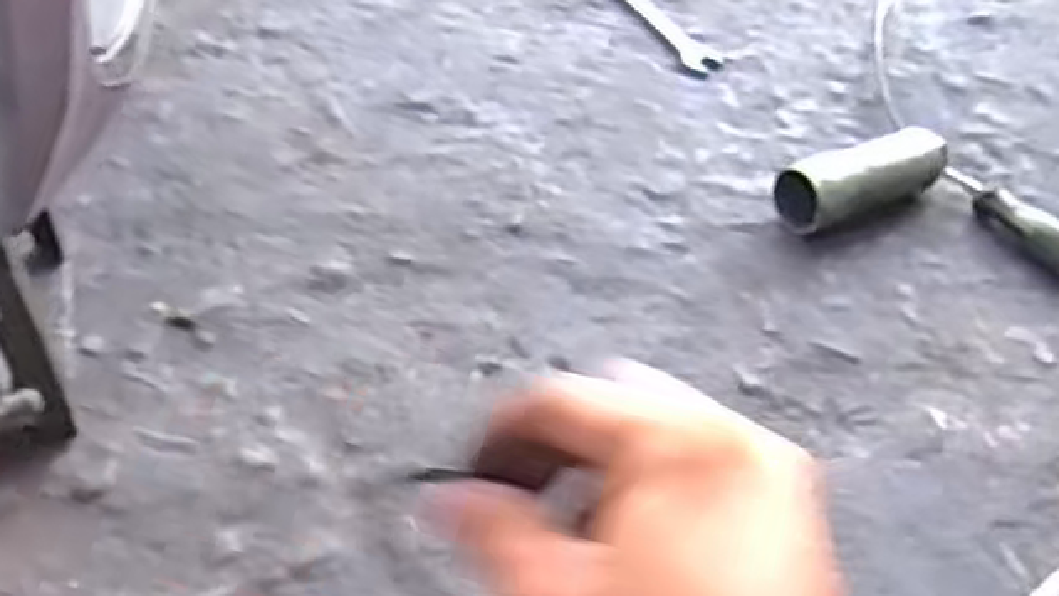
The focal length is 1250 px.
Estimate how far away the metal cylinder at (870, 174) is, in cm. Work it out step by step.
Edges: (774, 206), (947, 149)
Actual size ≈ 14.3 cm
Size in pixels = √((947 - 774)² + (206 - 149)²) = 182 px
Depth = focal length × actual size / size in pixels = 1250 × 14.3 / 182 = 98.2 cm
